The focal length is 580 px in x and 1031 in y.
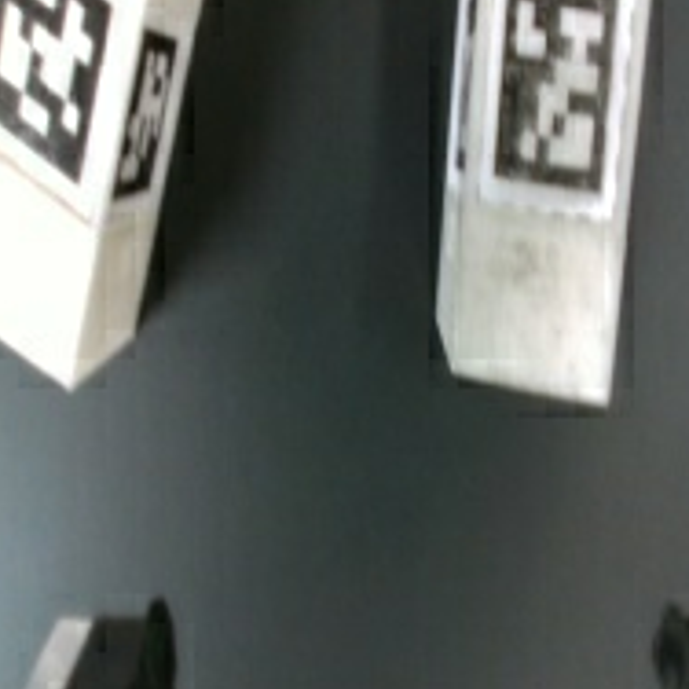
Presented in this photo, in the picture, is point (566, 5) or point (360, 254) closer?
point (566, 5)

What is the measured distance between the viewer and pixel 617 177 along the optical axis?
104 millimetres

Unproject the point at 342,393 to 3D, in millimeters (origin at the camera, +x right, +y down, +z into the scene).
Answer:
(0, 7, 142)

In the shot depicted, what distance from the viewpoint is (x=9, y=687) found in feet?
0.508

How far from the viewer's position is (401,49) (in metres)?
0.133

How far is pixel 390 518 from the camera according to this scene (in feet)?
0.477

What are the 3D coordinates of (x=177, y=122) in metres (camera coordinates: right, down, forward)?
(-0.038, -0.029, 0.137)

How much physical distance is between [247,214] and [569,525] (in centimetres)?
9.1

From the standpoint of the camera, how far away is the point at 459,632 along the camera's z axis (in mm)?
147

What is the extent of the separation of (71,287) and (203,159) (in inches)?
1.43

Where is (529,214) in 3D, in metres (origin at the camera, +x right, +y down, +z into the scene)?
(0.034, -0.014, 0.106)

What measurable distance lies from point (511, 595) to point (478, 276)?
0.061 m

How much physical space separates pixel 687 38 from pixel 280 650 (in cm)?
12.9

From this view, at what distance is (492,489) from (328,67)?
70 mm

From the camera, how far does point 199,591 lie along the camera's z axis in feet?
0.491

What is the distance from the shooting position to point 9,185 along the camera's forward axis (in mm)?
111

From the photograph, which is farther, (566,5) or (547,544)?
(547,544)

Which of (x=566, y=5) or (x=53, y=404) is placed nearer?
(x=566, y=5)

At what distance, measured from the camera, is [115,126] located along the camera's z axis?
10.9 cm

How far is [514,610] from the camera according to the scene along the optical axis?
146 mm

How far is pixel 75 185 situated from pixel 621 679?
0.142m
